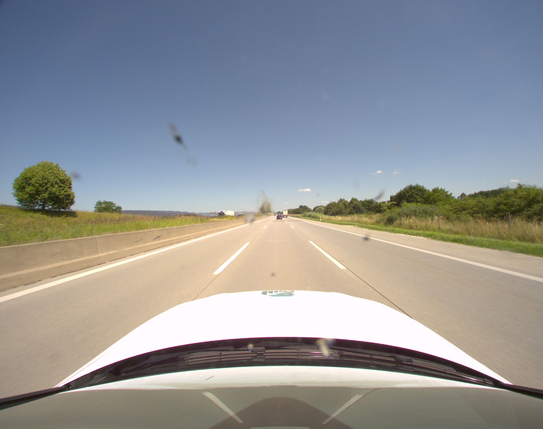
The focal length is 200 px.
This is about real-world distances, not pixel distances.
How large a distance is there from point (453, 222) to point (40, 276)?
2437 centimetres

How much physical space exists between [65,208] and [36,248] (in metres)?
39.1

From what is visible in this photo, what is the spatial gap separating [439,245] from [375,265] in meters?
5.73

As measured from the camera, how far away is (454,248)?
28.1 ft

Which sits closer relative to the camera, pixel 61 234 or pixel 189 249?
pixel 61 234

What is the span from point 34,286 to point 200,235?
10647 mm

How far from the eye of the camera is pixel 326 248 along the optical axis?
9.04 m

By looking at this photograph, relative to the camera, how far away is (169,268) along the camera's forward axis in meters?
5.99

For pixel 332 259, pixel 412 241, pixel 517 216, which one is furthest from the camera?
pixel 517 216

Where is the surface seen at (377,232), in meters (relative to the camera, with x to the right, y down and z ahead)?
(8.05, 1.51, 16.01)

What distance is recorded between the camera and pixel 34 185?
28.7m

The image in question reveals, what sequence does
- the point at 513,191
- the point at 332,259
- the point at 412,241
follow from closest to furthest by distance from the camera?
the point at 332,259 → the point at 412,241 → the point at 513,191

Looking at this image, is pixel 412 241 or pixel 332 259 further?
pixel 412 241

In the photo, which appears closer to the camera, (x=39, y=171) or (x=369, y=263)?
(x=369, y=263)

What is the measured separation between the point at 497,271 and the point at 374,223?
23.0m

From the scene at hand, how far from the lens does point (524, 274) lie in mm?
5049

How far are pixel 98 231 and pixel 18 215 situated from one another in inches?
1348

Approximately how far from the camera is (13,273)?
4.52 m

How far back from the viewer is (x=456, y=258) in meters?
6.64

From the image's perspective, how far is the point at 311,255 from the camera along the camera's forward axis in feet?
24.8

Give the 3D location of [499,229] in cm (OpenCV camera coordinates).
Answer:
(1303, 94, 1179)

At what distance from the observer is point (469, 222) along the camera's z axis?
14.4 meters

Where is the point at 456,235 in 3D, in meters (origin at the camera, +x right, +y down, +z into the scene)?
(11.19, 1.34, 12.55)
